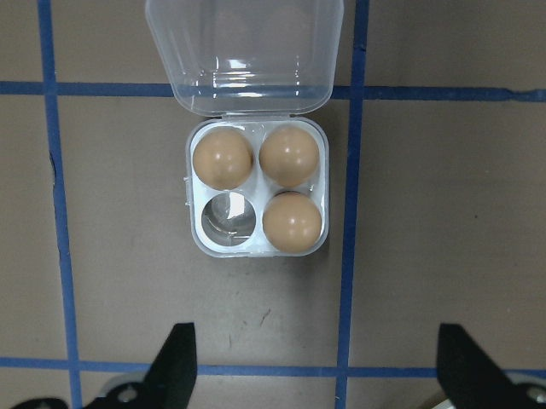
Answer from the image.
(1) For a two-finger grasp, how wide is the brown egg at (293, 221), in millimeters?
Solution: ~40 mm
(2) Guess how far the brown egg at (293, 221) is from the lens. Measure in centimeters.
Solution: ~26.8 cm
